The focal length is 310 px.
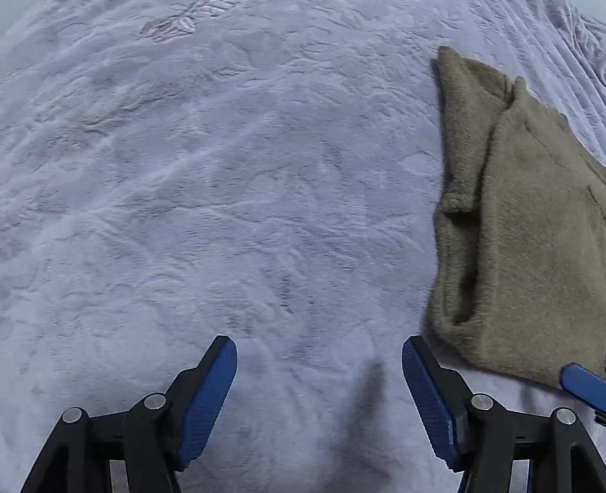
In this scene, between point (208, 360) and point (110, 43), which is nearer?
point (208, 360)

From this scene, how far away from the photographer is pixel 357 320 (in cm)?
14.2

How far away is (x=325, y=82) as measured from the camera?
0.183m

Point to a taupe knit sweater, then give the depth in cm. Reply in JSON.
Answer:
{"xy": [544, 241], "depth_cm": 18.1}

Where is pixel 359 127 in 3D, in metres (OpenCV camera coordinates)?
(0.034, -0.073, 0.176)

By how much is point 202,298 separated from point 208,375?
50 mm

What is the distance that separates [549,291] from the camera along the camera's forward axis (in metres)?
0.169

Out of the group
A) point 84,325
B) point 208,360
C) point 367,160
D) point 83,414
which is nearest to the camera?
point 83,414

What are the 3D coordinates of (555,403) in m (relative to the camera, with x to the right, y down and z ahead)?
(0.183, 0.112, 0.143)

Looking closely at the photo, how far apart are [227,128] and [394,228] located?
11.0 cm

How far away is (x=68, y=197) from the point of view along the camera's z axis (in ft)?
0.446

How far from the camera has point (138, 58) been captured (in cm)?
17.1

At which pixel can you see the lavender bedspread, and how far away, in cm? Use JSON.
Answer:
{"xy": [218, 171], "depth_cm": 15.3}

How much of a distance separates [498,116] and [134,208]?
28.1 cm

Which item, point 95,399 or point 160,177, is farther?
point 160,177

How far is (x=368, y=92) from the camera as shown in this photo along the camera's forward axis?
187 mm

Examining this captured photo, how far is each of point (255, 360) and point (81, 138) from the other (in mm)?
169

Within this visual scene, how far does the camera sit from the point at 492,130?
7.90 inches

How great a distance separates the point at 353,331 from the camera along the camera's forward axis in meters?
0.140
